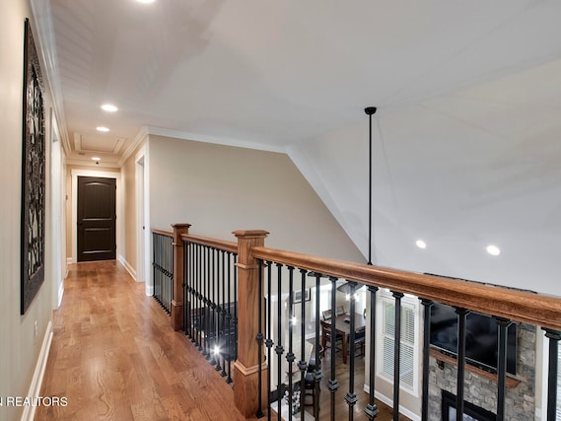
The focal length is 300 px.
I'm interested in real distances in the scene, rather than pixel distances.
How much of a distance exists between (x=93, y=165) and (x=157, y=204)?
369 cm

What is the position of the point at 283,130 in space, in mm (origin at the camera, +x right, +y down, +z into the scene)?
(52, -1208, 4595)

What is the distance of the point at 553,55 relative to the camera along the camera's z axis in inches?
86.4

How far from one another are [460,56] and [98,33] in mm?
2659

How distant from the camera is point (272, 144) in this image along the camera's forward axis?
17.9 ft

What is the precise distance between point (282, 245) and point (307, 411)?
3190 mm

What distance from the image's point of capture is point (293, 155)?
5795mm

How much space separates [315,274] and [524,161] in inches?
124

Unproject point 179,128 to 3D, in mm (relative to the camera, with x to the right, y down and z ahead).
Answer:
(-1471, -1205, 4538)

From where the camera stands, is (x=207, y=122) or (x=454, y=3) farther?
(x=207, y=122)

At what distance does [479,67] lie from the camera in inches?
95.5

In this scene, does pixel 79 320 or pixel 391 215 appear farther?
pixel 391 215

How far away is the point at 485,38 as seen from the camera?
205cm

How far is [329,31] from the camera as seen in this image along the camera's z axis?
2065 millimetres

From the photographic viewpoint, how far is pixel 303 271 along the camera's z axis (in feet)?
4.33

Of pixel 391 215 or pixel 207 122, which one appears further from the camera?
pixel 391 215

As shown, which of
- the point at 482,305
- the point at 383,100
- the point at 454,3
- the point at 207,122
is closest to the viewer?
the point at 482,305

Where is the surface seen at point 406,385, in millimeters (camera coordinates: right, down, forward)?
(2539, 3499, 5997)

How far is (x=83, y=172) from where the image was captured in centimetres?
701

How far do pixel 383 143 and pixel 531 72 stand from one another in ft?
5.94

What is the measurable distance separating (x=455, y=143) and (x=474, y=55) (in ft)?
4.39

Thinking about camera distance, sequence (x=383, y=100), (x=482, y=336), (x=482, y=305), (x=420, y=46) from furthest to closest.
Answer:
(x=482, y=336)
(x=383, y=100)
(x=420, y=46)
(x=482, y=305)

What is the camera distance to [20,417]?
59.4 inches
